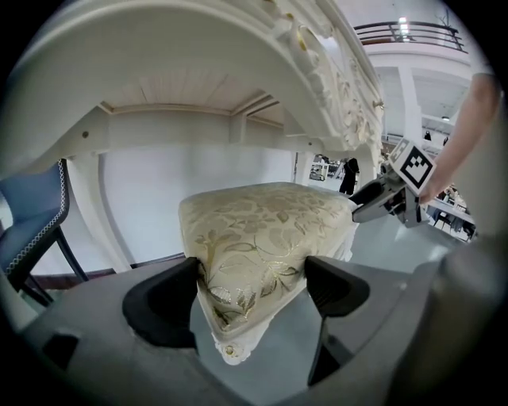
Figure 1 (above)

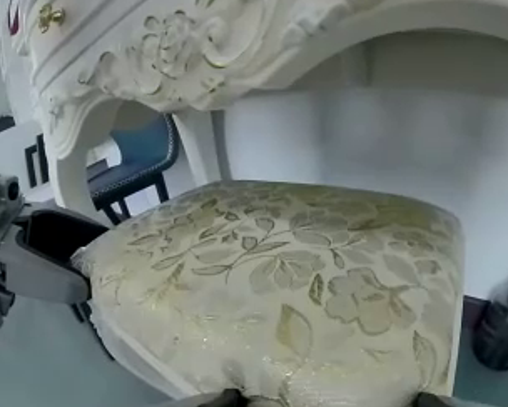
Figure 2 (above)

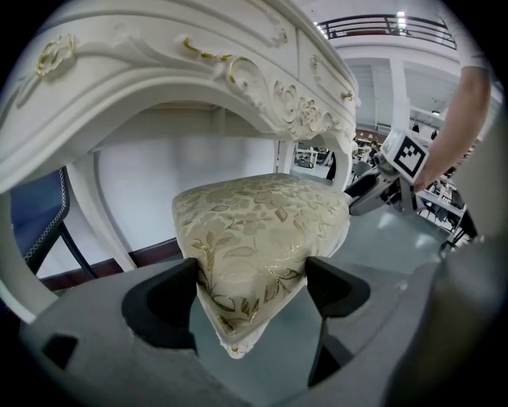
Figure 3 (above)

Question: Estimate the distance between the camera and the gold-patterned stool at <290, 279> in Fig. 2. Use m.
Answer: Somewhere near 0.105 meters.

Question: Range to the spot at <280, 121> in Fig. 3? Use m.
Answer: I'd estimate 0.128 meters.

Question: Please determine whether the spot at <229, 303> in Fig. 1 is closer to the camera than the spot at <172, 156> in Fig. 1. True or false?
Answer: True

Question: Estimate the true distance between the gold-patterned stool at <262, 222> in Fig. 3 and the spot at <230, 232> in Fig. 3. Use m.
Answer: Somewhere around 0.030 meters.

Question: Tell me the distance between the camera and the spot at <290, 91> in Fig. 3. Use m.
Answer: Approximately 0.117 meters.

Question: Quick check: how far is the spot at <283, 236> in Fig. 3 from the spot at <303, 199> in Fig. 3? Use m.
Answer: 0.063 meters

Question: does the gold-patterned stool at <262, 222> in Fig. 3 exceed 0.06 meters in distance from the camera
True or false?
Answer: True

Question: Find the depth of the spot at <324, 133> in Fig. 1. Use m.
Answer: Around 0.093 meters.

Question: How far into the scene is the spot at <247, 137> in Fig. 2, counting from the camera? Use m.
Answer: It's 0.680 meters away.

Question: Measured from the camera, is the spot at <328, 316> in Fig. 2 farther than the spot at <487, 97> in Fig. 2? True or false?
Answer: False

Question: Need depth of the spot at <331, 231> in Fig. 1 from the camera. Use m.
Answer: 0.112 meters.

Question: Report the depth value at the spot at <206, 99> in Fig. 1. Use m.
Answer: Maybe 0.222 meters.

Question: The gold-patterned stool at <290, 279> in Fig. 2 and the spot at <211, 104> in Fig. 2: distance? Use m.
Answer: It comes to 0.124 meters.

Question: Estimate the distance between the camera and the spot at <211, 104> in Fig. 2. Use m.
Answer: 0.170 meters or so.

